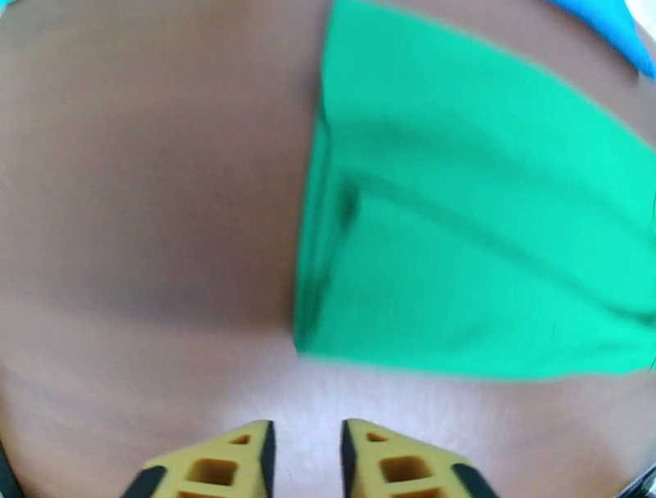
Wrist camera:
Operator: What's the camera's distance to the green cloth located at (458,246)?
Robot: 171 mm
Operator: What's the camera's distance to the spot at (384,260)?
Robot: 169 mm
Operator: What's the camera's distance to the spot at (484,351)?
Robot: 172 mm
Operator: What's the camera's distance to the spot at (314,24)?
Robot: 171 mm
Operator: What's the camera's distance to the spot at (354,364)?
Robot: 168 mm
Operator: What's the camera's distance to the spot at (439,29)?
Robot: 176 mm
